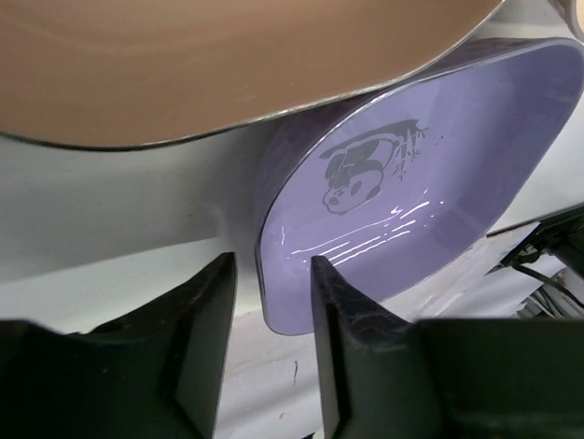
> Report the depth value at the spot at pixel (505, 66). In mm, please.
148
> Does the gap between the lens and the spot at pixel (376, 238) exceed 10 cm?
Yes
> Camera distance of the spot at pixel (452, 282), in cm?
40.1
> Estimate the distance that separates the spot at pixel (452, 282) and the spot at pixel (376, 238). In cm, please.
22.4
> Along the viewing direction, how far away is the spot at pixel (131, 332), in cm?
7.0
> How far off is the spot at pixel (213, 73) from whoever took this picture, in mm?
83
